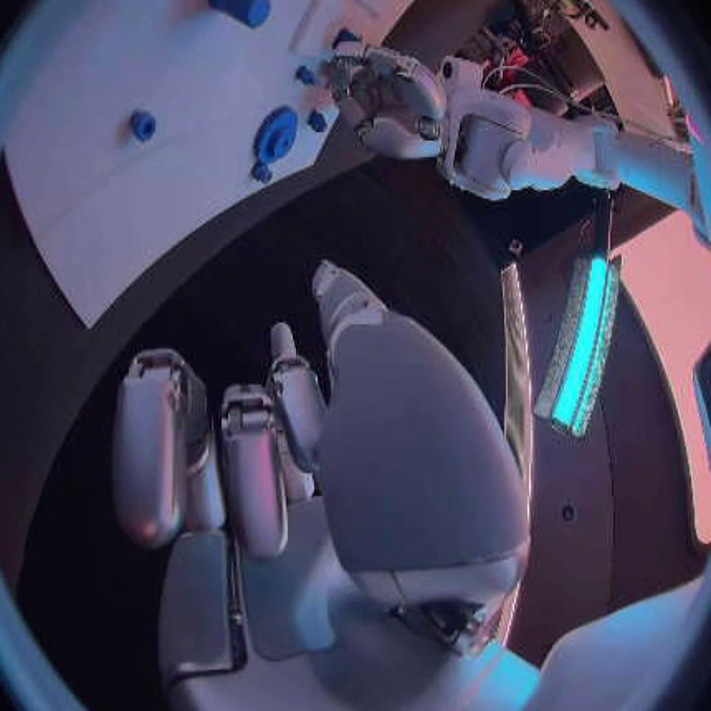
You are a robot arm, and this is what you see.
1. How much distance separates the camera from the blue disc at pixel 275,133? Measure in millimetres. Format: JSON
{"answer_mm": 187}
2. The surface at 313,138 — depth? Measure in millimetres. Format: JSON
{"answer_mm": 280}
3. What depth does the camera see the surface at 508,222 at? Measure in millimetres. Format: JSON
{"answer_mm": 1929}
4. Distance of the surface at 343,129 from the lens? Measure in millimetres. Format: JSON
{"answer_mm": 340}
